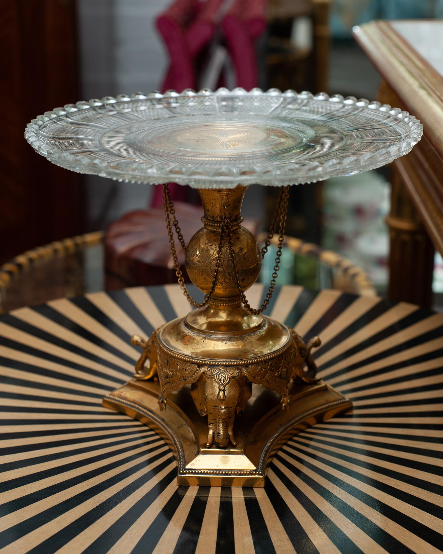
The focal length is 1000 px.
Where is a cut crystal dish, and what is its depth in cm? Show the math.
Location: (224, 135)
Opposite edges: (25, 135), (421, 135)
Apparent size = 421 - 25 = 396 px
Actual size ~ 26.9 cm
Distance from the camera = focal length * actual size / apparent size = 1000 * 26.9 / 396 = 67.9 cm
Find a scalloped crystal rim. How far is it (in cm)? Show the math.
Location: (226, 173)
Opposite edges: (35, 148), (420, 137)
Apparent size = sqrt((420 - 35)**2 + (148 - 137)**2) = 385 px
Actual size ~ 22.6 cm
Distance from the camera = focal length * actual size / apparent size = 1000 * 22.6 / 385 = 58.7 cm
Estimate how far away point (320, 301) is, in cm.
89.9
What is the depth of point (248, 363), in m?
0.66
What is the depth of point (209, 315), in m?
0.69
